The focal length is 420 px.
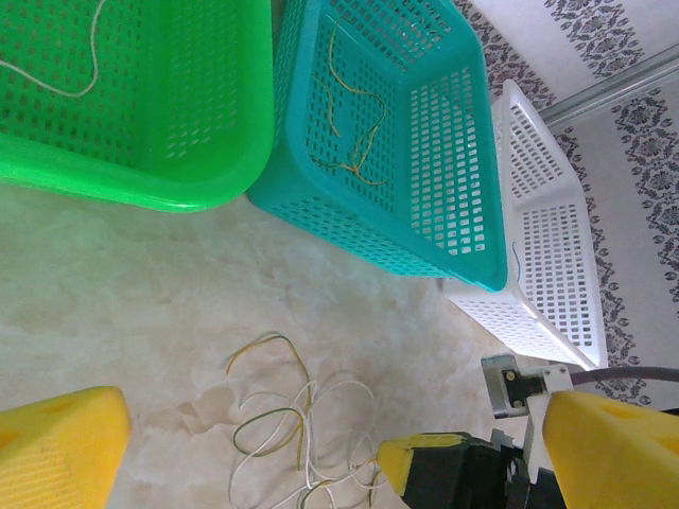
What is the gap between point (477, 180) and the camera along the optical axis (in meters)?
0.436

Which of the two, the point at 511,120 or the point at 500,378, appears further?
the point at 511,120

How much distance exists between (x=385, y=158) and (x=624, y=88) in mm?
498

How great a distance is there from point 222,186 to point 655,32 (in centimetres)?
73.3

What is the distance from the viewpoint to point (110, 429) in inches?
3.48

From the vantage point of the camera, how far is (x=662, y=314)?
2.069 feet

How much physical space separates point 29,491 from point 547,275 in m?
0.685

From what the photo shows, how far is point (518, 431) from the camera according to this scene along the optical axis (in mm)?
533

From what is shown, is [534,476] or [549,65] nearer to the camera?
[534,476]

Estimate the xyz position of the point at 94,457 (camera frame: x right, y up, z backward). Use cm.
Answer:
(-4.8, -4.0, -8.3)

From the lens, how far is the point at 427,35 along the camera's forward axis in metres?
0.508

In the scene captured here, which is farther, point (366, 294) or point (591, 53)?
point (591, 53)

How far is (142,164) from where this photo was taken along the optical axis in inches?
10.98

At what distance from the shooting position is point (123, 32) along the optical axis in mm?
292

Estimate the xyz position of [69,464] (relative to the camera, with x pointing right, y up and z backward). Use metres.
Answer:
(-0.048, -0.038, -0.076)

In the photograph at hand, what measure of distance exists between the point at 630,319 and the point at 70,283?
76.0 centimetres

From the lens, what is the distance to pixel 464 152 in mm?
460
